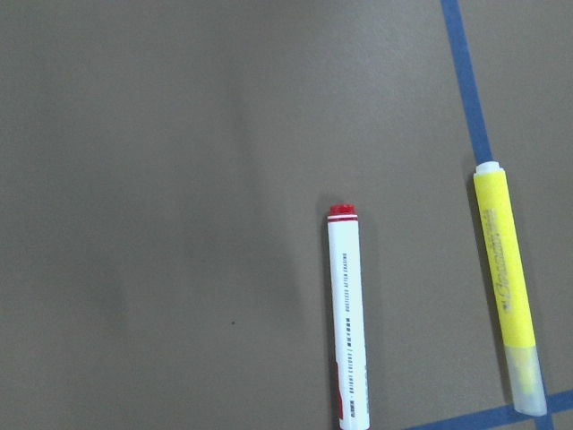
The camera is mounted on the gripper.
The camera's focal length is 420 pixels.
distance from camera to the spot at pixel (440,414)? Tell me briefly.
Answer:
Depth: 23.3 cm.
Estimate the true distance between the spot at pixel (62,129) and the spot at pixel (62,175). Tell me briefly.
Answer:
Approximately 2.5 cm.
What's the range from the camera to the spot at pixel (62,129)? Answer in a sentence.
Answer:
It's about 22.9 cm away.
What's the z-distance of the spot at pixel (475,198) from the camera? Tell me briefly.
Answer:
Approximately 24.1 cm.
Determine whether the spot at pixel (31,212) is located at a distance greater than 10 cm from the camera. (Y/N)
Answer:
Y
Distance of the spot at pixel (275,18) from the lens? Answer in a sentence.
Answer:
The depth is 24.0 cm.
What distance separates the spot at pixel (196,333) from the spot at pixel (440,414)? Answer in a sentence.
Answer:
It's about 14.4 cm.
Could you estimate how far the spot at pixel (196,333) is from the camera? Tell me briefly.
Answer:
Roughly 22.7 cm.
